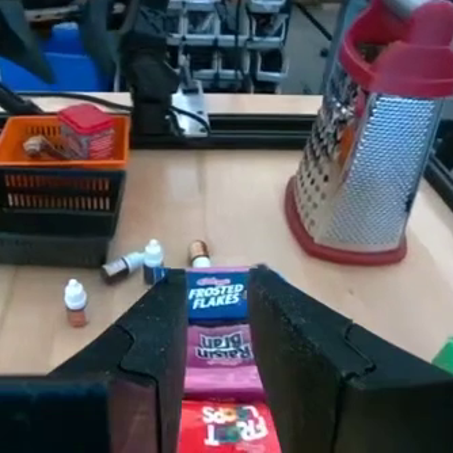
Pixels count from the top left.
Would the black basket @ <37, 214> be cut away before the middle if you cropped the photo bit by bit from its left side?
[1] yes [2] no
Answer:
1
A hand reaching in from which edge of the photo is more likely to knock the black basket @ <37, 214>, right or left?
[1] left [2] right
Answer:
1
